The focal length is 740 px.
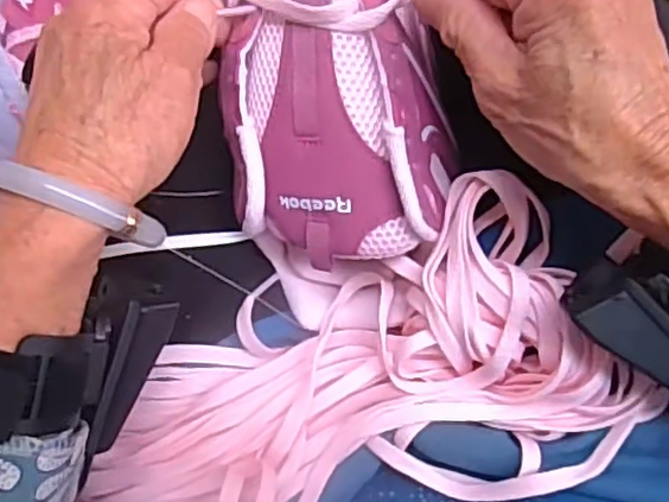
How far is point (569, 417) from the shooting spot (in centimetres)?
32.9

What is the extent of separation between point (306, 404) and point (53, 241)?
15.1 cm

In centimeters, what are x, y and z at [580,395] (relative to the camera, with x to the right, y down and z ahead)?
(10.4, 6.1, 32.0)

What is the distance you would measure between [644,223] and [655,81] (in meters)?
0.05

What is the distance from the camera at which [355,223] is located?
1.035ft

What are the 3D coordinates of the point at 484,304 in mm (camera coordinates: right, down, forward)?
(64, 22, 318)

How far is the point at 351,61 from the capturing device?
0.30 metres

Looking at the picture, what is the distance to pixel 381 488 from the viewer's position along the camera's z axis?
14.05 inches

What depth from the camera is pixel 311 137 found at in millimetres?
307

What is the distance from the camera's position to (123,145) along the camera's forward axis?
9.94 inches

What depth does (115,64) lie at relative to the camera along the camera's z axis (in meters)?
0.25

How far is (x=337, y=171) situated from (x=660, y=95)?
0.414ft

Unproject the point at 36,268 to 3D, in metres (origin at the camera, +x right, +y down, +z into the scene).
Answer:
(-0.099, 0.005, 0.243)

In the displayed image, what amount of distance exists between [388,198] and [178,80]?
0.10 metres

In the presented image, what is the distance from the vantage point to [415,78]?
31.8cm

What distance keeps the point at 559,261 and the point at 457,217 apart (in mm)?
53

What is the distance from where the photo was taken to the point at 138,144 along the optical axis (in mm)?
254
